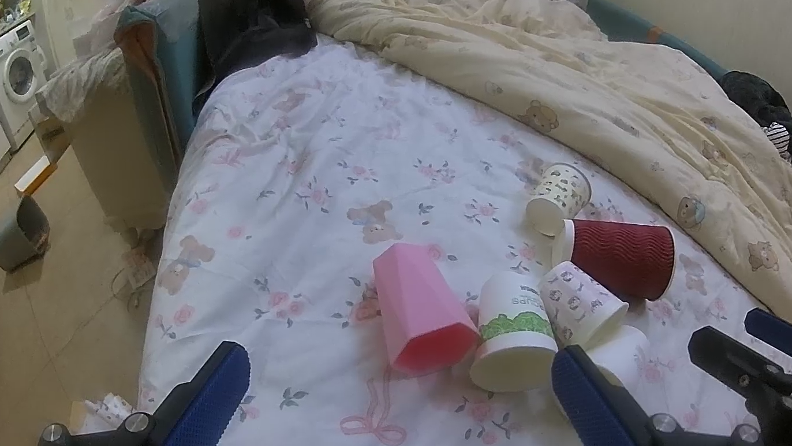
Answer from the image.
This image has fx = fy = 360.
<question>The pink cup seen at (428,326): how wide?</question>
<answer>5.7 cm</answer>
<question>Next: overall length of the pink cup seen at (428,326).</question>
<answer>10.6 cm</answer>
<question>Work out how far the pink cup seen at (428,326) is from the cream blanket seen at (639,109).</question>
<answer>64.4 cm</answer>
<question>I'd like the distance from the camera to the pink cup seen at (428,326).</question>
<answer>23.7 cm</answer>
